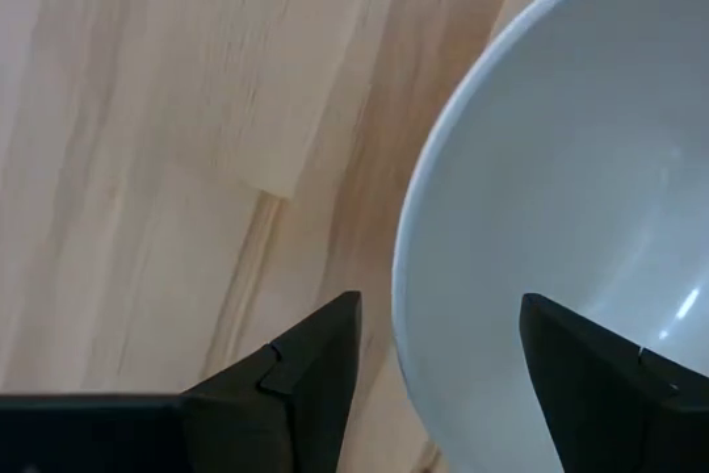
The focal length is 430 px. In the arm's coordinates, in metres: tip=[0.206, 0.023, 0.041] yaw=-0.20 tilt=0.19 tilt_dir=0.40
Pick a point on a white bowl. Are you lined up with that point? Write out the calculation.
White bowl: pixel (619, 192)
Where the gripper would land: (413, 254)
Gap right in the picture ~ 0.074 m
Gap up in the picture ~ 0.023 m
Picture right, in the arm's axes = (cos(yaw), sin(yaw)) = (cos(-0.20), sin(-0.20)) = (0.980, -0.199)
Picture up, in the arm's axes = (-sin(yaw), cos(yaw)) = (0.199, 0.980)
Move = gap right * picture right + gap up * picture up = 0.074 * (0.980, -0.199) + 0.023 * (0.199, 0.980) = (0.077, 0.008) m
Goal = tip + move = (0.206, 0.023) + (0.077, 0.008) = (0.283, 0.031) m
Length of the move = sqrt(0.077**2 + 0.008**2) = 0.077 m
Lined up (within 0.02 m)? 0.077 >= 0.02, so no
